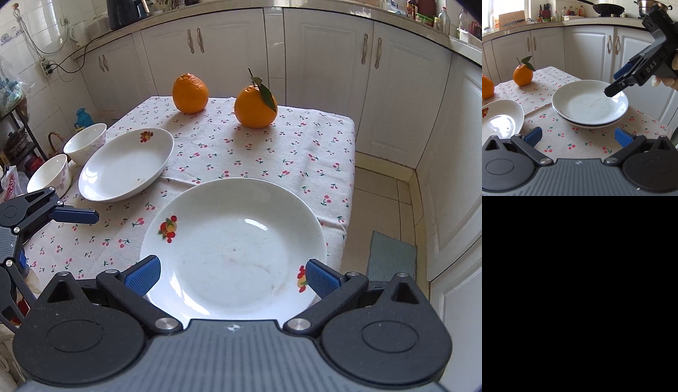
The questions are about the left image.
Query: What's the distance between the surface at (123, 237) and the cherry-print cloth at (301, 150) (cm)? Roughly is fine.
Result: 30
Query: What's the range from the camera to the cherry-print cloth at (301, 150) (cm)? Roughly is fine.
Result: 35
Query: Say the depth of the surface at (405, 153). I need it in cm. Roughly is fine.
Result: 88
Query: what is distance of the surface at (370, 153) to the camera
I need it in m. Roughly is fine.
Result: 0.99
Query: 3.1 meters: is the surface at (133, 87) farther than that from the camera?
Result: No.
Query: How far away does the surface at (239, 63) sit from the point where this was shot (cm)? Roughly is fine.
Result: 94
